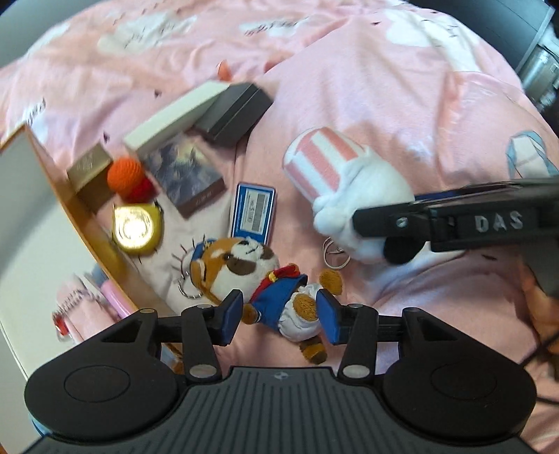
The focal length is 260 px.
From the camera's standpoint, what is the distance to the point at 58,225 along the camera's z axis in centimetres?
22.8

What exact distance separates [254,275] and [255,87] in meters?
0.19

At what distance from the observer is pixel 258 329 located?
20.7 centimetres

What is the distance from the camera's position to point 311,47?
0.859ft

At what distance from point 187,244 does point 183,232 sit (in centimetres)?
1.4

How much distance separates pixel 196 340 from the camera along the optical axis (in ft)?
0.24

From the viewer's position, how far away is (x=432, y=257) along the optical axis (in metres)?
0.17

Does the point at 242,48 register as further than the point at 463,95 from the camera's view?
Yes

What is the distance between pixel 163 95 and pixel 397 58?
1.004ft

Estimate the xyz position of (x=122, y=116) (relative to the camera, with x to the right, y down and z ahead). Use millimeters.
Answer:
(-219, -163, 288)

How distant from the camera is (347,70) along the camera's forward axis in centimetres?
22.1

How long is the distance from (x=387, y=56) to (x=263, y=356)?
0.34 meters

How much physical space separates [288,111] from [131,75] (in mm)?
283

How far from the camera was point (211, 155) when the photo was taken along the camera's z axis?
274 mm

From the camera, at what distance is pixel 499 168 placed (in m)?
0.16

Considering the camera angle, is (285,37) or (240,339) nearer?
(240,339)

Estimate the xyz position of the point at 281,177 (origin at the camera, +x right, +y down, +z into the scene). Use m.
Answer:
(0.001, -0.054, 0.249)

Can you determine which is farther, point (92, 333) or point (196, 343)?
point (92, 333)

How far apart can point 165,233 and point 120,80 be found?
0.27 metres

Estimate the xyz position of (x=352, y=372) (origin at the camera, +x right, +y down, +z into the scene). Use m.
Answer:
(0.019, 0.036, 0.060)

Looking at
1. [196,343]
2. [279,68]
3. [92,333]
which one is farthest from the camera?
[279,68]

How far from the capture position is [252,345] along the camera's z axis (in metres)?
0.20

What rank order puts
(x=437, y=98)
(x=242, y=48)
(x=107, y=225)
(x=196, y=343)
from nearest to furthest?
1. (x=196, y=343)
2. (x=437, y=98)
3. (x=107, y=225)
4. (x=242, y=48)
